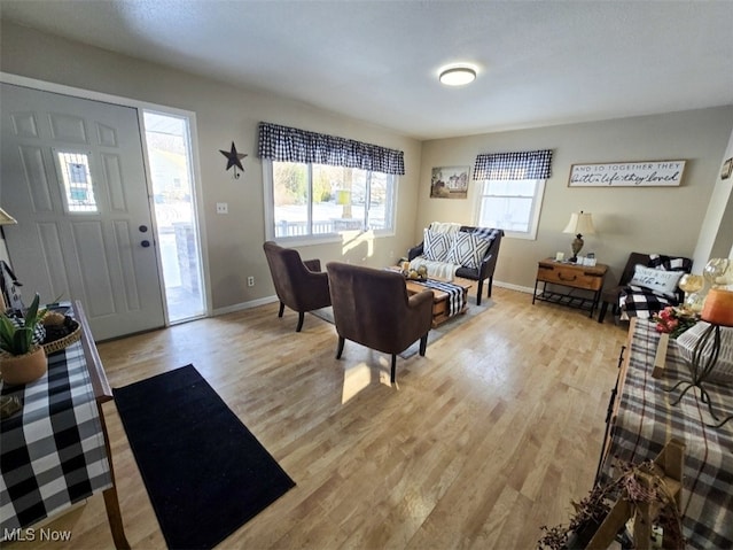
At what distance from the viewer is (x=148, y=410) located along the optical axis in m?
1.89

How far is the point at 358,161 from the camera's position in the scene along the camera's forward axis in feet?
14.5

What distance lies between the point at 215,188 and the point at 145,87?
946mm

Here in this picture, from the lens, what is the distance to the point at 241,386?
7.12 feet

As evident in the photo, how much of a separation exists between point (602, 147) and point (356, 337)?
154 inches

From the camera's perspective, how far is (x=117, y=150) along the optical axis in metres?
2.51

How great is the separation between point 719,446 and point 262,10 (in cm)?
276

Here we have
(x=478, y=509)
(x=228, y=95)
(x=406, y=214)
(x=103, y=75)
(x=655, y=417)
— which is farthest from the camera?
(x=406, y=214)

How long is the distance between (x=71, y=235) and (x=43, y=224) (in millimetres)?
173

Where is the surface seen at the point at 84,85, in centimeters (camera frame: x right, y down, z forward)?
(-216, -145, 230)

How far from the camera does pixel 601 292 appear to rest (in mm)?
3793

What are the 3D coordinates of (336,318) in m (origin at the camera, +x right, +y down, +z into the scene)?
(-0.24, 0.36, 2.47)

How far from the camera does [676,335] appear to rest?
142 centimetres

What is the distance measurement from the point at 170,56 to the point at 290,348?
2607 mm

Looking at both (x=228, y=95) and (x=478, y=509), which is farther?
(x=228, y=95)

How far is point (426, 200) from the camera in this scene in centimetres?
564

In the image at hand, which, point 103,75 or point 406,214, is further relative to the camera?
point 406,214

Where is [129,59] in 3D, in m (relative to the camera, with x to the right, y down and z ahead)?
(-1.93, -1.76, 2.45)

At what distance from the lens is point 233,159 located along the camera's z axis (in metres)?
3.18

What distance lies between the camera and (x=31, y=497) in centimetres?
93

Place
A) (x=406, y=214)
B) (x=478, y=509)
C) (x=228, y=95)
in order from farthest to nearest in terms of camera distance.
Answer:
(x=406, y=214) > (x=228, y=95) > (x=478, y=509)

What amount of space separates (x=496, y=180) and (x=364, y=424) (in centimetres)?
424
